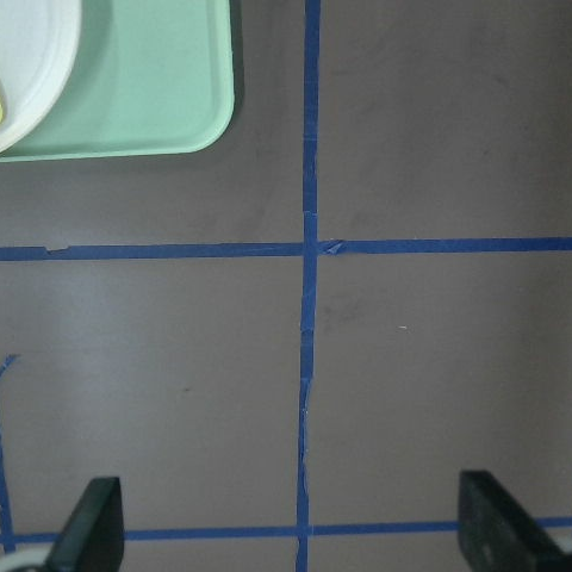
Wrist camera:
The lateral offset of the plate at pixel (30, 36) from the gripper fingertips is one hundred fifty-two millimetres left.
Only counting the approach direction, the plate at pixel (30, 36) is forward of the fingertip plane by two hundred fourteen millimetres.
